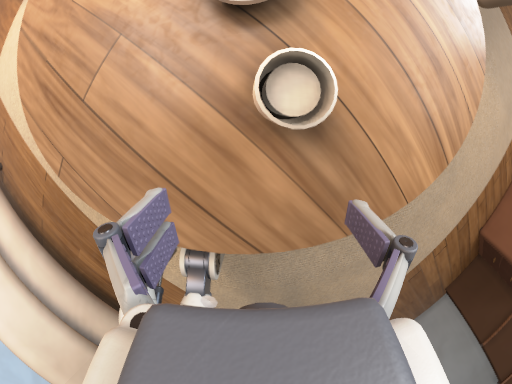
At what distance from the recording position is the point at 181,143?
290 mm

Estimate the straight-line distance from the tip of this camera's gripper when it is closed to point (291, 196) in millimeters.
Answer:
202

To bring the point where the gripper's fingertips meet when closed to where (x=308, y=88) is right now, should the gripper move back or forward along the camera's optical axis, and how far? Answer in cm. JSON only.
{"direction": "forward", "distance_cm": 6.0}

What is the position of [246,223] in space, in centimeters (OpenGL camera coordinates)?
(-1.6, -5.5, -34.7)

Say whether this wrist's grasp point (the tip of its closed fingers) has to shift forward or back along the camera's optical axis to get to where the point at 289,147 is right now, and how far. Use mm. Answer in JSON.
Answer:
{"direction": "forward", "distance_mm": 162}

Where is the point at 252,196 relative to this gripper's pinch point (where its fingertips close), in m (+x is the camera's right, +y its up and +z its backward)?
(-0.008, 0.008, -0.194)

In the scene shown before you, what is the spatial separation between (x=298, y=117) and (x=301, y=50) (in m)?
0.108

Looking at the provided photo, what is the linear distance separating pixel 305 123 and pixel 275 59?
75 millimetres

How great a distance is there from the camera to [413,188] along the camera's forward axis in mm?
321

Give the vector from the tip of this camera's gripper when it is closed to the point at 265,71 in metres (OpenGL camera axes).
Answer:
(0.009, 0.158, -0.079)

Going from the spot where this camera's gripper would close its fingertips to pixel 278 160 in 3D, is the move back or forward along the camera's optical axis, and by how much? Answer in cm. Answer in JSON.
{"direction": "forward", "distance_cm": 17.0}

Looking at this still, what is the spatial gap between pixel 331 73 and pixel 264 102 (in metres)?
0.113

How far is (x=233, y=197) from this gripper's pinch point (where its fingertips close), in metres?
0.199

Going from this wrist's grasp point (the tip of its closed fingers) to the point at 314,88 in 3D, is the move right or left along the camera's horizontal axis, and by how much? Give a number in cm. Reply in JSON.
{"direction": "right", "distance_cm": 6.0}

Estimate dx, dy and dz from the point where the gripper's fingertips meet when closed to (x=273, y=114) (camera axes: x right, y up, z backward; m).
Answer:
(0.022, 0.124, -0.137)

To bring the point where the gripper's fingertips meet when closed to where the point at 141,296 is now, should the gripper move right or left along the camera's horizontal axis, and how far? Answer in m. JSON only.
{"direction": "left", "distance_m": 0.038}

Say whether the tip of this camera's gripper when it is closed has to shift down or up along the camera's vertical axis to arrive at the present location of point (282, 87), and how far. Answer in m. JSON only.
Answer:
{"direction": "up", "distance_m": 0.125}

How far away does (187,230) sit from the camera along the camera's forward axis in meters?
0.354

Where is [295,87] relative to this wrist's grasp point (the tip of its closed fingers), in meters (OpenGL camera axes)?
(0.039, 0.126, -0.060)

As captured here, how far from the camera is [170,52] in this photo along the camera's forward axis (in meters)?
0.231
